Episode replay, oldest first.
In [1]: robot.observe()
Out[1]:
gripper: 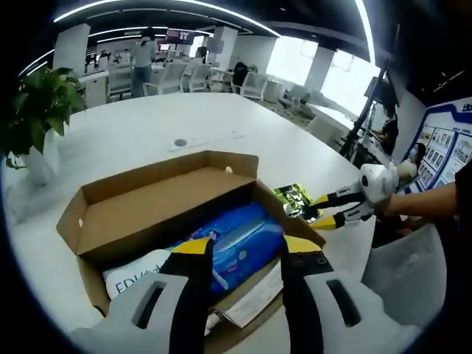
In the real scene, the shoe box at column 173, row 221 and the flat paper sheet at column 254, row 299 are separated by 134 millimetres, point to point.
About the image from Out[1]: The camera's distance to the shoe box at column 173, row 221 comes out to 171 millimetres.
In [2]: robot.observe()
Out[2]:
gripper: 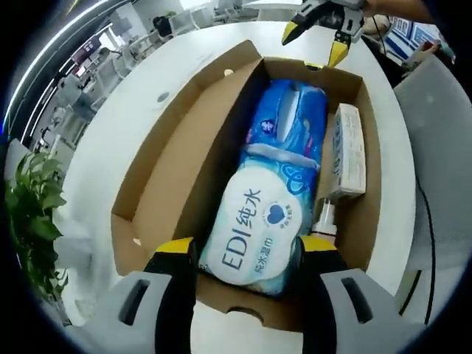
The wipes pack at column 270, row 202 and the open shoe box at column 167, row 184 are 115 millimetres apart.
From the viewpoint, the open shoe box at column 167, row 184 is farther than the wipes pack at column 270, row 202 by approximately 34 millimetres.
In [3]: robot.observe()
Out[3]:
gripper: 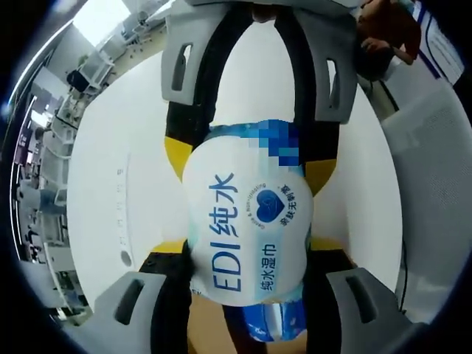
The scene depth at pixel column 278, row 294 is 71 millimetres.
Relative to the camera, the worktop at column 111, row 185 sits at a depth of 301 millimetres.
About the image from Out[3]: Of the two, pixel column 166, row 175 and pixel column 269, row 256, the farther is pixel column 166, row 175.
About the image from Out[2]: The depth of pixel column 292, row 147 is 155 millimetres.
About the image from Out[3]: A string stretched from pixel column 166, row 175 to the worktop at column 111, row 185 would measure 200 millimetres.
